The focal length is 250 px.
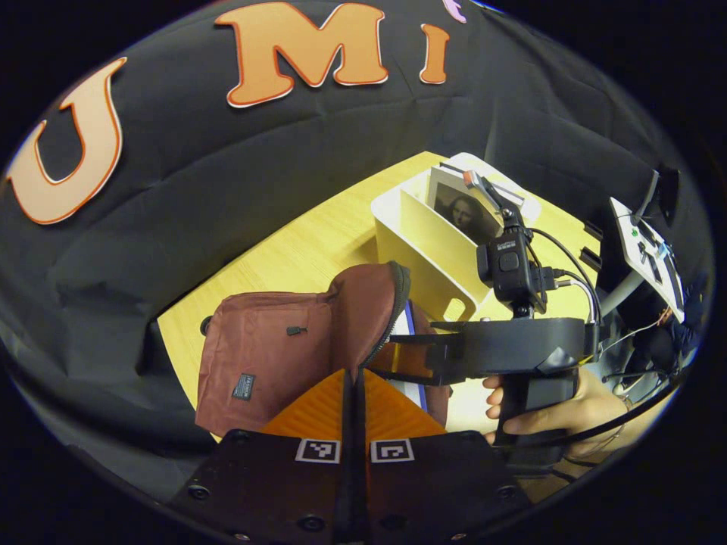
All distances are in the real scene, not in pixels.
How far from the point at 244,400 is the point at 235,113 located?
52.3 centimetres

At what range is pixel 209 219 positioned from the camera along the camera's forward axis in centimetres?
39.6

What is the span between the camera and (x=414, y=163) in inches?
31.00

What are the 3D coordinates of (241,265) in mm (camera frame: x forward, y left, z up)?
(534, 296, 21)

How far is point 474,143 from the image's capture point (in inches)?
36.73

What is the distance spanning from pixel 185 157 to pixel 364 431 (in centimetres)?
45.2

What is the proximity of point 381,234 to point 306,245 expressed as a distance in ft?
0.769

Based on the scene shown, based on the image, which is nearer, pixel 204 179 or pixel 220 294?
pixel 204 179

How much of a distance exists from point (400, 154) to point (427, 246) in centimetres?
48.9

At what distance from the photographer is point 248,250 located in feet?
1.827

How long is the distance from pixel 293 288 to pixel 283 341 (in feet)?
0.569

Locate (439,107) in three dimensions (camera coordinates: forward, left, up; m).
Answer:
(0.654, -0.292, 0.681)

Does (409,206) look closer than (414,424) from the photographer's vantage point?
No

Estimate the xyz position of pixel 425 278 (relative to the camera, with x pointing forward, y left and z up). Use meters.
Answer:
(0.386, -0.102, -0.012)

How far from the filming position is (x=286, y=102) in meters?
0.320

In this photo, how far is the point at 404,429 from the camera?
0.261 ft

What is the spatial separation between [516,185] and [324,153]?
1.518 ft

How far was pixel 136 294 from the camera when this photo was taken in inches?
13.64

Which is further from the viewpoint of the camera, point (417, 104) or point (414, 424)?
point (417, 104)

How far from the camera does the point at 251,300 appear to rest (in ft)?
1.249

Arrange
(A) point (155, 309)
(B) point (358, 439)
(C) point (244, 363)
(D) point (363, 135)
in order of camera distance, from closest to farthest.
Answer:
(B) point (358, 439)
(C) point (244, 363)
(A) point (155, 309)
(D) point (363, 135)

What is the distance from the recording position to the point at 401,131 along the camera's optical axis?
63.2 centimetres

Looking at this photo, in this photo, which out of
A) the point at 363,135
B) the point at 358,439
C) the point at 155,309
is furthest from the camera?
the point at 363,135
